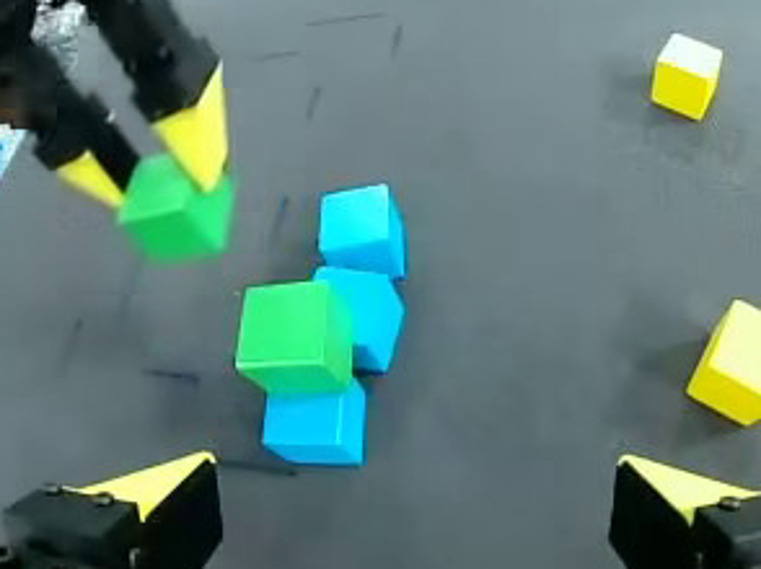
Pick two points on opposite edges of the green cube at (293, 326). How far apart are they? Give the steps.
Physical size ~ 3.6 cm
Endpoints: (293, 283), (293, 391)
Size in the image = 391 - 283 = 108 px
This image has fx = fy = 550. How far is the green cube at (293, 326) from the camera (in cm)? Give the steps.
Distance = focal length * physical size / size in the image = 550 * 3.6 / 108 = 18.3 cm
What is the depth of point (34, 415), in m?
0.24
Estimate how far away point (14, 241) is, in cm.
31.8
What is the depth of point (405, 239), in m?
0.25
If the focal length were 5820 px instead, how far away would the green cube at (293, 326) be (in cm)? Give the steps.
Distance = focal length * physical size / size in the image = 5820 * 3.6 / 108 = 194.0 cm
